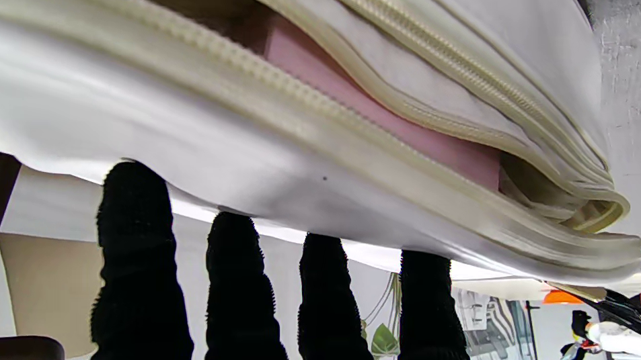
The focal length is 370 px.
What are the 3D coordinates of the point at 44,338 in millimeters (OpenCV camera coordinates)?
(-151, 86, 195)

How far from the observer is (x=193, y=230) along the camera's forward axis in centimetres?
50.4

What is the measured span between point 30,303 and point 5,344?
0.210 meters

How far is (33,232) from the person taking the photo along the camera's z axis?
1.197ft

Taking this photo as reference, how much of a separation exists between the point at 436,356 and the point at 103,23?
10.2cm

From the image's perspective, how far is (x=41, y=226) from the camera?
371 mm

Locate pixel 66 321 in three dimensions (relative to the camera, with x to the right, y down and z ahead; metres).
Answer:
(-0.259, 0.144, 0.365)

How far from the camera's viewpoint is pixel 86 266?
15.44 inches

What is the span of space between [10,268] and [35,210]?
61 millimetres

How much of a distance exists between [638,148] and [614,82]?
0.117 m

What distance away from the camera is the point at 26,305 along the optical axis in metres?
0.345

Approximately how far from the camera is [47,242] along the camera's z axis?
0.372 meters

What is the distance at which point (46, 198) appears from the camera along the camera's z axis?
379 mm

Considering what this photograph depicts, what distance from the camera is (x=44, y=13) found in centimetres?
5.6

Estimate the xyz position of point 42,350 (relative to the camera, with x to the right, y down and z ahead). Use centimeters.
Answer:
(-14.8, 9.1, 19.0)

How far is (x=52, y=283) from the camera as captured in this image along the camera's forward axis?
36.5cm
